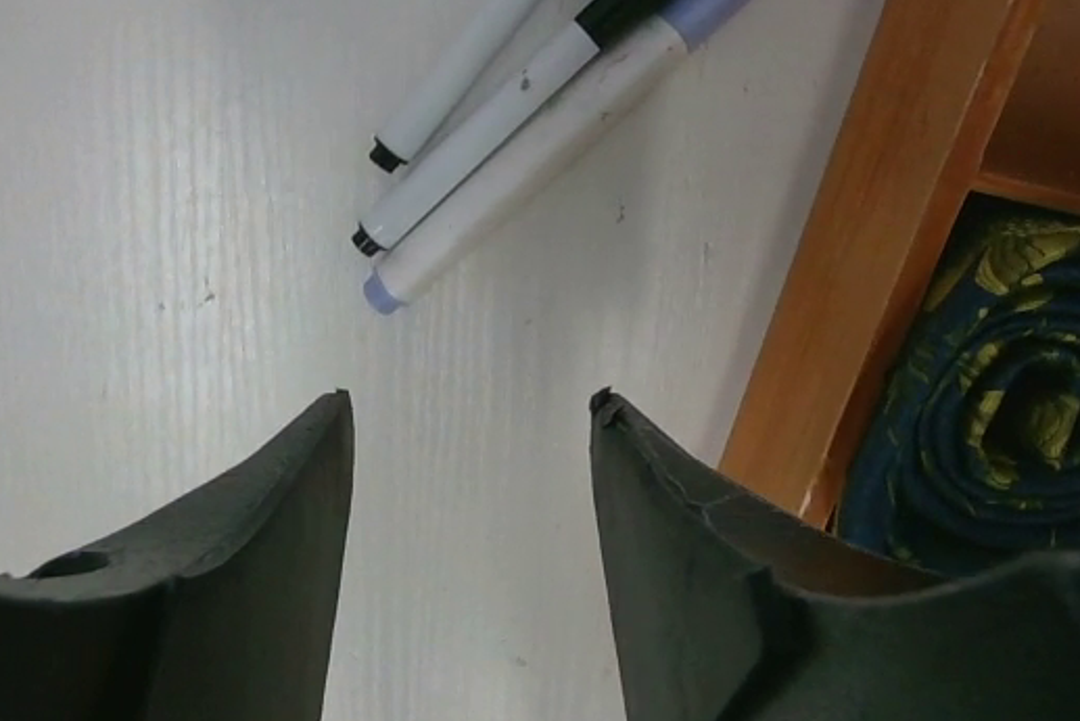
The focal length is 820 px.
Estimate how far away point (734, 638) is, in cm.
6.5
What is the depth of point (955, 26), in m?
0.15
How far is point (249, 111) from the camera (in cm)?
19.2
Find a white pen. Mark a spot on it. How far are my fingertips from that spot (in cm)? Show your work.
Where the fingertips would meet: at (472, 404), depth ≈ 14.9 cm
White pen: at (611, 88), depth ≈ 18.5 cm
Ahead = object depth − fingertip depth = 18.5 − 14.9 = 3.6 cm
Right of the fingertips ≈ 3.1 cm
Down from the fingertips ≈ -6.7 cm
Straight-line distance = √(ahead² + right² + down²) = √(3.6² + 3.1² + (-6.7)²) = 8.2 cm
